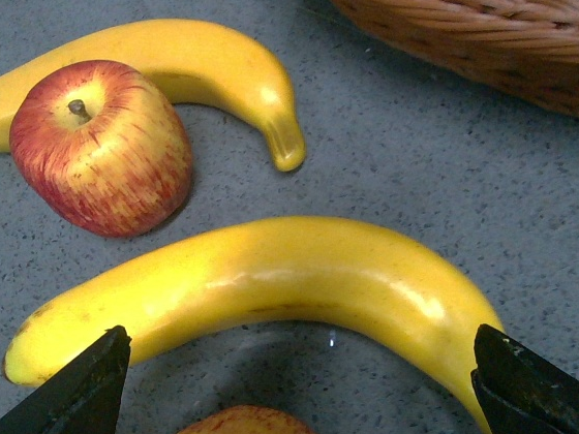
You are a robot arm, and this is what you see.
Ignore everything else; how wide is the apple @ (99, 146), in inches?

3.0 in.

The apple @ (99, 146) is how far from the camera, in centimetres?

15.0 cm.

